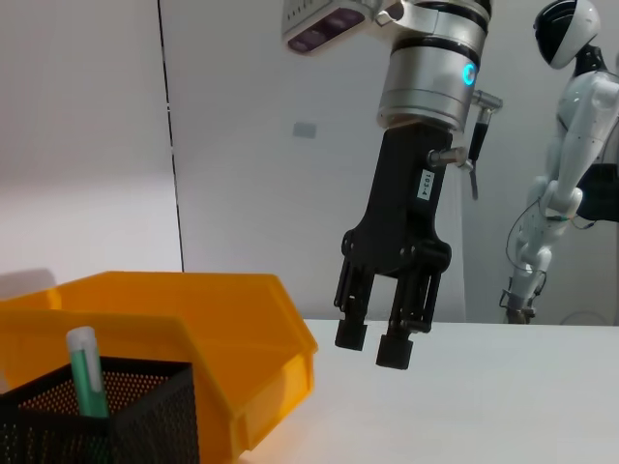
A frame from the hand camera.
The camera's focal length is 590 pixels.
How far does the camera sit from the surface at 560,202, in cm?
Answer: Around 169.8 centimetres
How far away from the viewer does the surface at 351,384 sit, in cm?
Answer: Around 56.0 centimetres
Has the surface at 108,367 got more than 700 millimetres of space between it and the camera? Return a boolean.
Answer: False
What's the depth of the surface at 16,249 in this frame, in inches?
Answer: Around 22.1 inches
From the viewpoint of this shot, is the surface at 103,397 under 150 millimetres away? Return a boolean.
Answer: False
